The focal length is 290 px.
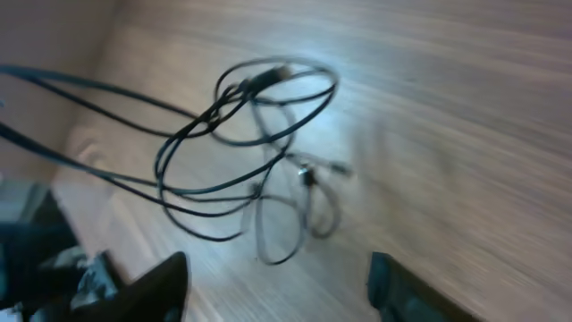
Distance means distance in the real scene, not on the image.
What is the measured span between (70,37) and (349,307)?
87.4 cm

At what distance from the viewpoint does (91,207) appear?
26.82 inches

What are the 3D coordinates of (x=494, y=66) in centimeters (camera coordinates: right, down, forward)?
(20.2, -8.9, 27.4)

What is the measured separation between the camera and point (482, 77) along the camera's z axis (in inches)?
10.96

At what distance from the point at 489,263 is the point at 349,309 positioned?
0.146 meters

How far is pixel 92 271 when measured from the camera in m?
0.579

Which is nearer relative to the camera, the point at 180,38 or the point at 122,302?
the point at 122,302

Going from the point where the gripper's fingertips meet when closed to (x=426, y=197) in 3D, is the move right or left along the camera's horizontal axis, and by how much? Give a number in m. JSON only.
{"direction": "right", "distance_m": 0.144}

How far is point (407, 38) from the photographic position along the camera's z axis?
32.5 centimetres

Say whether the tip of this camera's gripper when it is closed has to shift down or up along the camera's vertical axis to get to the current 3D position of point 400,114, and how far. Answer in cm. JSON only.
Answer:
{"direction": "up", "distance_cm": 8.5}

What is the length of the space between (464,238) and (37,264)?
1.665 meters

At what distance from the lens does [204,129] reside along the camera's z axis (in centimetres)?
49.6

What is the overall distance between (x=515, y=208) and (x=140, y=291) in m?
0.298

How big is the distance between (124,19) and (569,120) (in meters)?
0.876

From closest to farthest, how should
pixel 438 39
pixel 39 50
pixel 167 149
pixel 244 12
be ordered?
pixel 438 39 < pixel 244 12 < pixel 167 149 < pixel 39 50

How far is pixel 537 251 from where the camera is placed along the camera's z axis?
9.37 inches

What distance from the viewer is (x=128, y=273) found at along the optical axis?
1.829ft

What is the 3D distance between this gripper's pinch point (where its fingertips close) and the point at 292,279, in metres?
0.287

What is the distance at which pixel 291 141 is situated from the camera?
0.390 metres

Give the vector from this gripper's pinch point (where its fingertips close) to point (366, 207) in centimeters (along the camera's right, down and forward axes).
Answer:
(9.3, 1.8, 22.7)

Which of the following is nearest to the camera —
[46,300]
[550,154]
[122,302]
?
[122,302]

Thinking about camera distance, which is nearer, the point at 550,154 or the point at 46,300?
the point at 550,154

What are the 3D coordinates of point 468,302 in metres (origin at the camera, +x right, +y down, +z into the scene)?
(0.167, 0.128, 0.258)

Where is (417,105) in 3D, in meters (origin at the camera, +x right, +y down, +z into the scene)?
(0.144, -0.058, 0.308)

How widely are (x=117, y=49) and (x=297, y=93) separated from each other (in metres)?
0.584

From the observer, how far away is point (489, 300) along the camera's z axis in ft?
0.820

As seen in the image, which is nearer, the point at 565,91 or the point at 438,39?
the point at 565,91
